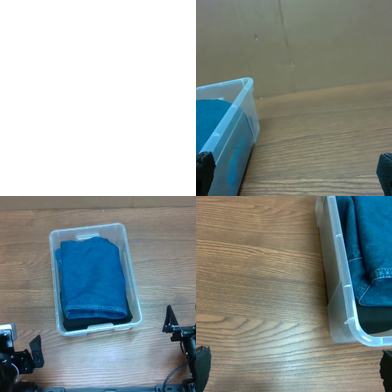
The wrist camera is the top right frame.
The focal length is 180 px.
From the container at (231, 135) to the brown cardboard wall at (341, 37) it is 459mm.
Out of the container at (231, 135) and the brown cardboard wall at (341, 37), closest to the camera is the container.
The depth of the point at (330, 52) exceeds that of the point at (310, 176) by 283mm.
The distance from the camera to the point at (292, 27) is 571mm.
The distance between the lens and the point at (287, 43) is 594mm.
